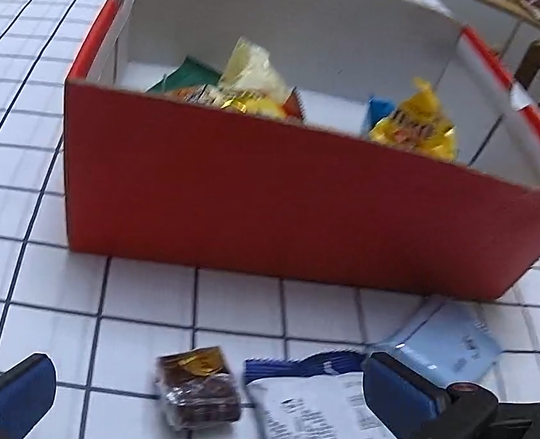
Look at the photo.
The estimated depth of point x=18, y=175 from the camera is 0.260 m.
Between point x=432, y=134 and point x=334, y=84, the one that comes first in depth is point x=432, y=134.
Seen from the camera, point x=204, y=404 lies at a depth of 0.181 m.
